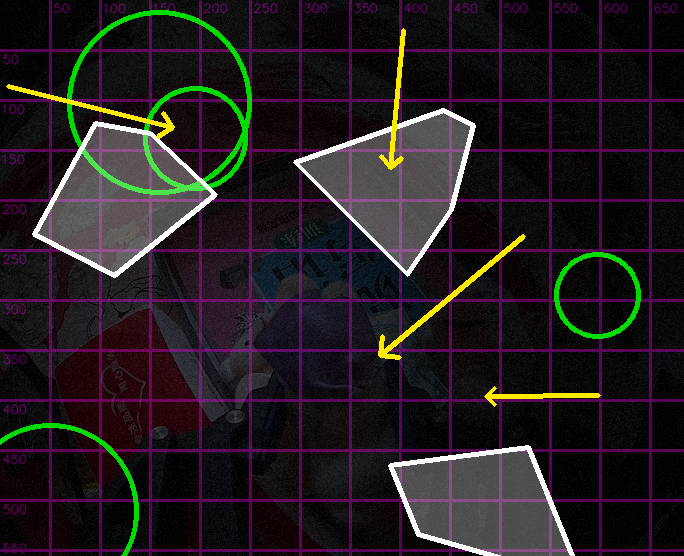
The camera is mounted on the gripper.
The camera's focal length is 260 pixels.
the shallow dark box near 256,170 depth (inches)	8.1
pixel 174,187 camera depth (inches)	8.3
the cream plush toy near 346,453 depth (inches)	3.3
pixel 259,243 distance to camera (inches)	7.9
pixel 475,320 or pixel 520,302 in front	pixel 475,320
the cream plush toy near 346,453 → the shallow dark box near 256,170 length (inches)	8.7
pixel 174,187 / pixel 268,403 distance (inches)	9.5
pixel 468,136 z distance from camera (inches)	16.2
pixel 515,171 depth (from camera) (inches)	16.0
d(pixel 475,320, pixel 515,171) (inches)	18.2
